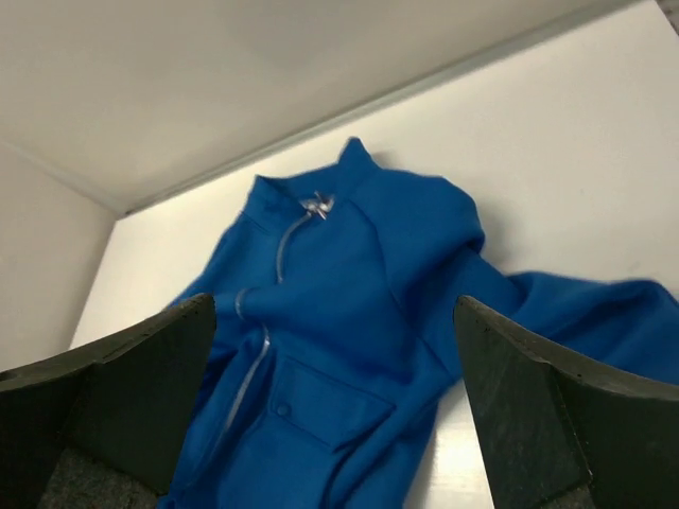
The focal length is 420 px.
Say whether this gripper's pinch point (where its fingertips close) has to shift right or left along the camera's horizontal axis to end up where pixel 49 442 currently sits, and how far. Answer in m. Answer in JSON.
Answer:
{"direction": "left", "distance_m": 0.044}

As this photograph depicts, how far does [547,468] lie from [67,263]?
105.3 centimetres

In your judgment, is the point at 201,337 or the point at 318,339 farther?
the point at 318,339

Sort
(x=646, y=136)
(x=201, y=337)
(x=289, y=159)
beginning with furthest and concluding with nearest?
(x=289, y=159) → (x=646, y=136) → (x=201, y=337)

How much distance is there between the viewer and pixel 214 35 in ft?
2.077

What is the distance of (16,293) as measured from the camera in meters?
0.809

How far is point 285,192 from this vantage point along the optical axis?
67.7 centimetres

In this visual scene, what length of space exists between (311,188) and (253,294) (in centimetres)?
20.7

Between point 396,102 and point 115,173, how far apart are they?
653 mm

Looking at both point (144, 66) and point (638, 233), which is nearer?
point (638, 233)

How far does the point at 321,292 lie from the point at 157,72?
506mm

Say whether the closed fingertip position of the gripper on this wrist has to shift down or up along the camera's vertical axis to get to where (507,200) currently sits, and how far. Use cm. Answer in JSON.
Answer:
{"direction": "up", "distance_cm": 8.0}

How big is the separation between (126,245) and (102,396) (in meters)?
0.950

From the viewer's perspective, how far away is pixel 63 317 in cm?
87.1

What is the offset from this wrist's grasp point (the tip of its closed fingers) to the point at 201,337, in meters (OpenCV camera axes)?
(-0.043, 0.009, -0.013)

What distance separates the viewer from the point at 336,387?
469 millimetres

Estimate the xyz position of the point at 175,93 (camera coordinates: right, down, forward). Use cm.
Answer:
(-30.7, -27.9, 73.1)

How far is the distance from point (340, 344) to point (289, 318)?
0.073 m

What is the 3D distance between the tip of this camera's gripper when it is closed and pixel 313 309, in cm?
32.7

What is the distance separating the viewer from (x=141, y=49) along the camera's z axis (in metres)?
0.654

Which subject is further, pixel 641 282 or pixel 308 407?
pixel 308 407

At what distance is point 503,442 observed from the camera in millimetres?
102

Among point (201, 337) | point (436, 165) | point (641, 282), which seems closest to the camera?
point (201, 337)

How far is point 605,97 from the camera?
0.498 metres

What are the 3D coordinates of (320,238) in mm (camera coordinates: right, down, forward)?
(-38, -18, 569)

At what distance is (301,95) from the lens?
2.417 ft

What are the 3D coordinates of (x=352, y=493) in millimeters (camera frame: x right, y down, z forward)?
(4, 236, 402)
